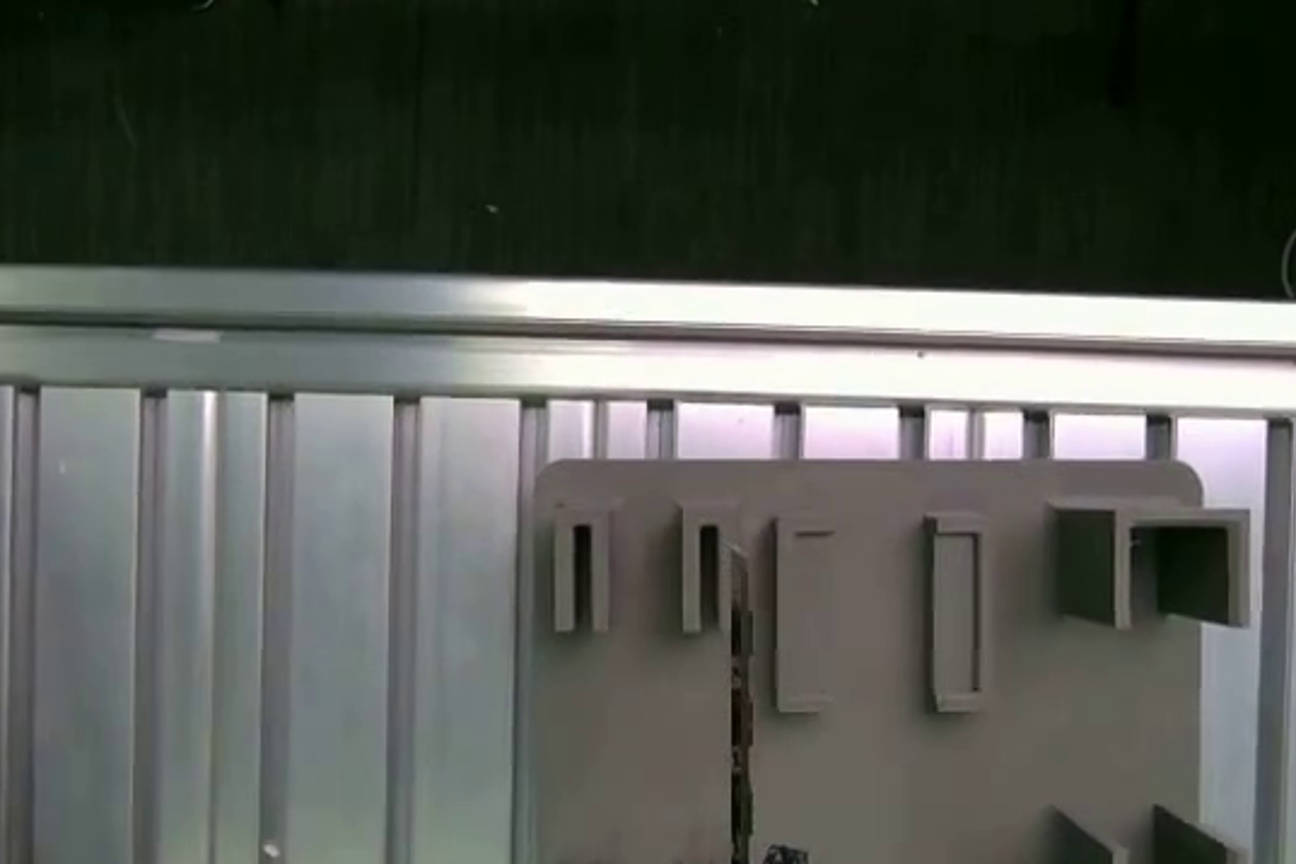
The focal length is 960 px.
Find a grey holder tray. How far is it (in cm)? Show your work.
Location: (976, 664)
Opposite edges: (534, 748), (1197, 753)
Apparent size = sqrt((1197 - 534)**2 + (753 - 748)**2) = 663 px
Physical size ~ 20.8 cm
Distance from the camera = focal length * physical size / apparent size = 960 * 20.8 / 663 = 30.1 cm
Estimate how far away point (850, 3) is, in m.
1.129
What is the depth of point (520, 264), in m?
1.123
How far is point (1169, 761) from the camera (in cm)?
29.8
